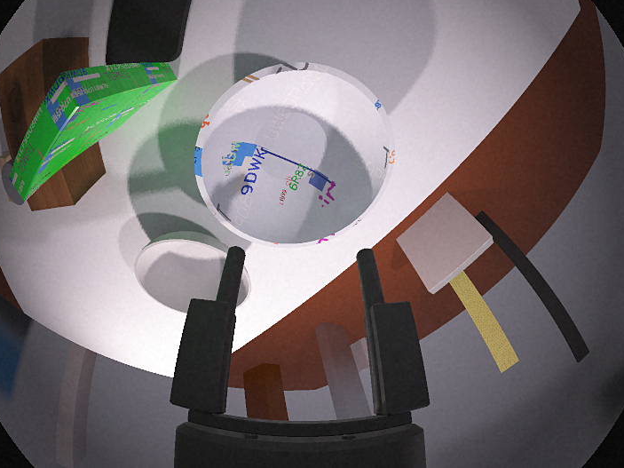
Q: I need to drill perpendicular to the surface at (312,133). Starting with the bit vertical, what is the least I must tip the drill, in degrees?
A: 0
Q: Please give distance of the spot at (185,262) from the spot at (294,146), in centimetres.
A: 18.8
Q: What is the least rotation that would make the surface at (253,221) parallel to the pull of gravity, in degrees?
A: 22
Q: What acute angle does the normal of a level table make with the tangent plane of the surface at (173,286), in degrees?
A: 40
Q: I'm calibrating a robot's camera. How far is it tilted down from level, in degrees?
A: 47
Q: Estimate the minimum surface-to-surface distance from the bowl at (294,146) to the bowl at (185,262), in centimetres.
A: 3.2
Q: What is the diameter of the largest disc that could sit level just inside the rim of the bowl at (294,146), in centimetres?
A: 13.4
